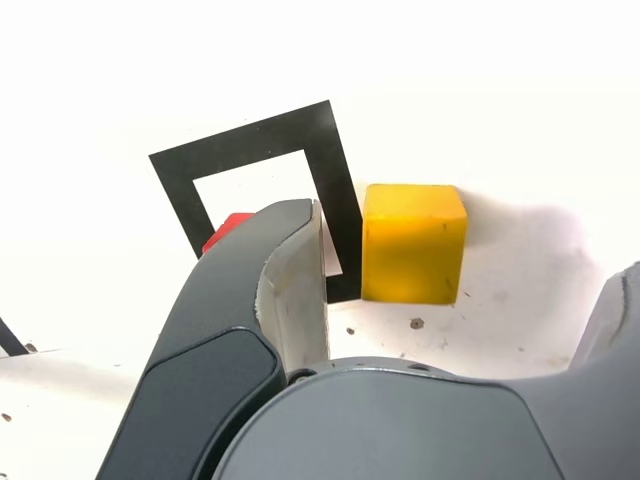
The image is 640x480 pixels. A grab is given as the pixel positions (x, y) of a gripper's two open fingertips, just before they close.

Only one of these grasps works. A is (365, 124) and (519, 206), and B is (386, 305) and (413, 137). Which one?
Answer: B

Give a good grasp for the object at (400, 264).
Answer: [[341, 228], [475, 232]]

